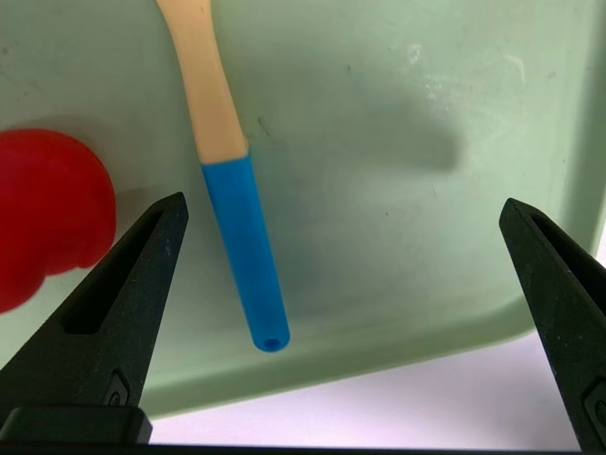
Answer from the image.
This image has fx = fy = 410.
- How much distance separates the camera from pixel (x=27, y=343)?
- 6.9 cm
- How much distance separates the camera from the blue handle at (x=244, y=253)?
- 13.0 cm
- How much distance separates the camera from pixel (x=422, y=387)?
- 21.2 cm
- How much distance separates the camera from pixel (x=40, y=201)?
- 10.6 cm
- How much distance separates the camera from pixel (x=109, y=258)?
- 8.9 cm
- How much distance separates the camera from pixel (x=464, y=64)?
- 12.0 cm
